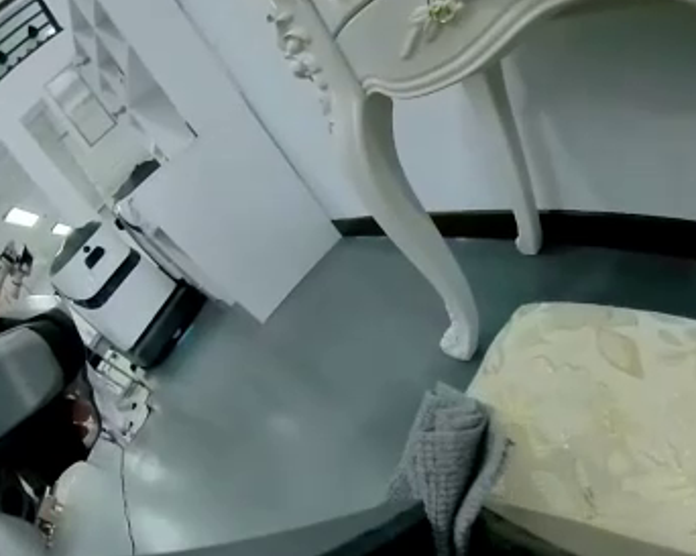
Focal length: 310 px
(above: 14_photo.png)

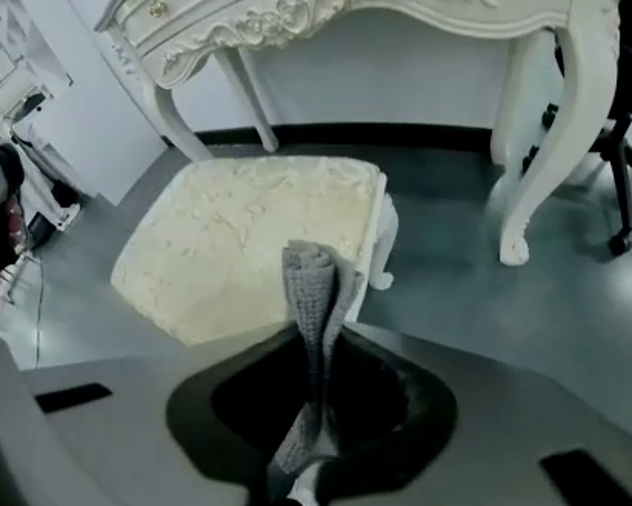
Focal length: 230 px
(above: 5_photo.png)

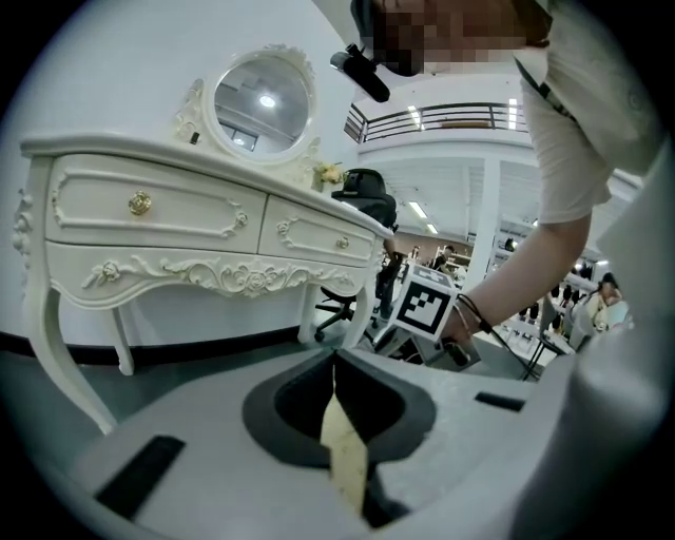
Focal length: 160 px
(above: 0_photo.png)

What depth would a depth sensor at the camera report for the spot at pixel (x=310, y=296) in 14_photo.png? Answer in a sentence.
In camera coordinates, the spot at pixel (x=310, y=296) in 14_photo.png has a depth of 1.365m.
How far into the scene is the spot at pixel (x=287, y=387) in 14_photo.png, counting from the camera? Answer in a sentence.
The distance from the camera to the spot at pixel (x=287, y=387) in 14_photo.png comes out to 1.036m.
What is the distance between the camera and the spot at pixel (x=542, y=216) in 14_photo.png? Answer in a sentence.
In camera coordinates, the spot at pixel (x=542, y=216) in 14_photo.png has a depth of 0.714m.
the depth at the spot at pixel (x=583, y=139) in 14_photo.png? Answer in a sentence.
The estimated depth of the spot at pixel (x=583, y=139) in 14_photo.png from the camera is 0.522m.
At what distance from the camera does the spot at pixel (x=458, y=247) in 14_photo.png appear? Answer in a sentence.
The distance between the lens and the spot at pixel (x=458, y=247) in 14_photo.png is 0.971m.
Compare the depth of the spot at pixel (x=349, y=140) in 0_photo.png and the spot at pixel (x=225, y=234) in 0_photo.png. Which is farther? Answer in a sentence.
Measured from the camera, the farther of the spot at pixel (x=349, y=140) in 0_photo.png and the spot at pixel (x=225, y=234) in 0_photo.png is the spot at pixel (x=349, y=140) in 0_photo.png.
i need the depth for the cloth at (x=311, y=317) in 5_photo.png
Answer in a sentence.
The scene depth at the cloth at (x=311, y=317) in 5_photo.png is 0.103m.
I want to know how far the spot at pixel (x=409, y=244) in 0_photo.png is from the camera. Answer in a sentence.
The spot at pixel (x=409, y=244) in 0_photo.png is at a depth of 5.650m.
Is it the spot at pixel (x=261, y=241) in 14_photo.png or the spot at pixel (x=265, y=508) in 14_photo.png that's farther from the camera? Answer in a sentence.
From the camera's viewpoint, the farther of the spot at pixel (x=261, y=241) in 14_photo.png and the spot at pixel (x=265, y=508) in 14_photo.png is the spot at pixel (x=261, y=241) in 14_photo.png.
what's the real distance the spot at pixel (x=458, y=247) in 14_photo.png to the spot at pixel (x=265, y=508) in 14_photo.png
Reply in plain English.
Straight-line distance, the spot at pixel (x=458, y=247) in 14_photo.png to the spot at pixel (x=265, y=508) in 14_photo.png: 0.987m.
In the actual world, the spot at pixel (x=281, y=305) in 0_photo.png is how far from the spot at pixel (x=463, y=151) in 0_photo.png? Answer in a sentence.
From the spot at pixel (x=281, y=305) in 0_photo.png to the spot at pixel (x=463, y=151) in 0_photo.png it is 2.958m.
